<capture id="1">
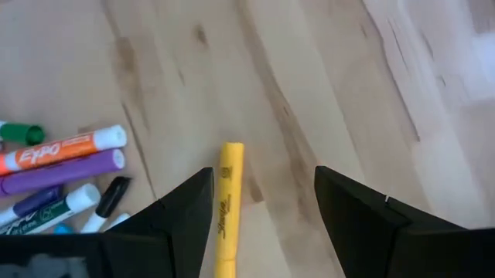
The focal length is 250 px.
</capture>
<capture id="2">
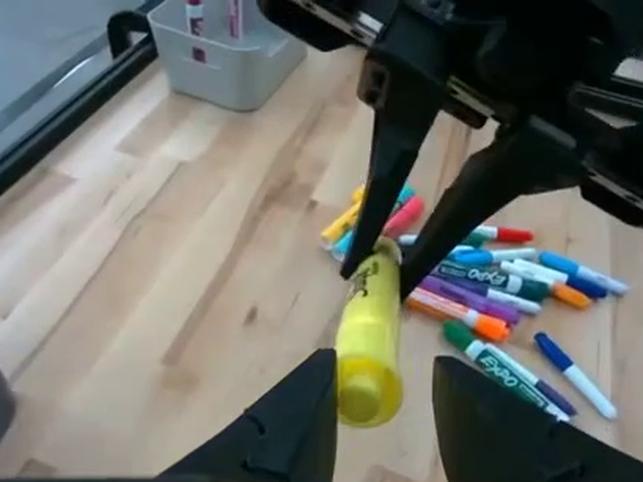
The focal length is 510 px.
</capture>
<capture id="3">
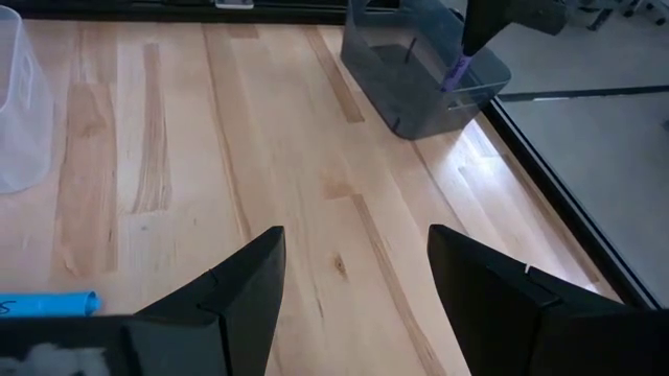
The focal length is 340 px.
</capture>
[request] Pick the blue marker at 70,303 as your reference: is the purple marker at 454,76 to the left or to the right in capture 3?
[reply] right
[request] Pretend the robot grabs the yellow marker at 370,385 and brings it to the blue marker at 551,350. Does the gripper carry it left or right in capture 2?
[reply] right
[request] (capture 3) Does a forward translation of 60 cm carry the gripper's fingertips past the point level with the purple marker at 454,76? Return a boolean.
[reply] true
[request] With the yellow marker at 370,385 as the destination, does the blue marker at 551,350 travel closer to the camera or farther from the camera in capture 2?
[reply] closer
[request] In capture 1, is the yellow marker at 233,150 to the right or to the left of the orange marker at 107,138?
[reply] right
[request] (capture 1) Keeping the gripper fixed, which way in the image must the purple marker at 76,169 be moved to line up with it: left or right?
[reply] right
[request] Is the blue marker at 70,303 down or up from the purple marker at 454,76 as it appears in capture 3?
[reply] down
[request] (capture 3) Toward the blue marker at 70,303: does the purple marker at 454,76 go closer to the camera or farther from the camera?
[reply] closer
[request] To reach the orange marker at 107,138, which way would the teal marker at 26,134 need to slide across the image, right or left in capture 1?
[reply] right
